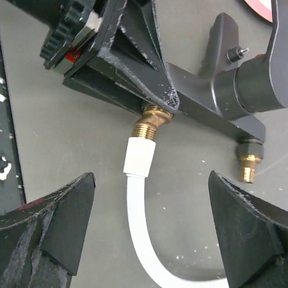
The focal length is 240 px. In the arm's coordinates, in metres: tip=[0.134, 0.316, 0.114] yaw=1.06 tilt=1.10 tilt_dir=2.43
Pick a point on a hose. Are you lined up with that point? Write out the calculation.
Hose: pixel (137, 210)
Where the gripper would land, going straight down: (138, 179)
Offset right in the image ≈ 0.001 m
Offset up in the image ≈ -0.024 m
Image right, in the arm's axes = (cos(yaw), sin(yaw)) = (cos(1.06), sin(1.06)) = (0.489, 0.872)
Image up, in the arm's axes = (-sin(yaw), cos(yaw)) = (-0.872, 0.489)
Move = offset right × image right + offset up × image up = 0.001 × (0.489, 0.872) + (-0.024) × (-0.872, 0.489) = (0.021, -0.011) m
Goal = tip + move = (0.134, 0.316) + (0.021, -0.011) = (0.155, 0.305) m
Length of the move = √(0.021² + (-0.011)²) = 0.024 m
Lined up (within 0.02 m)? 0.024 ≥ 0.02, so no
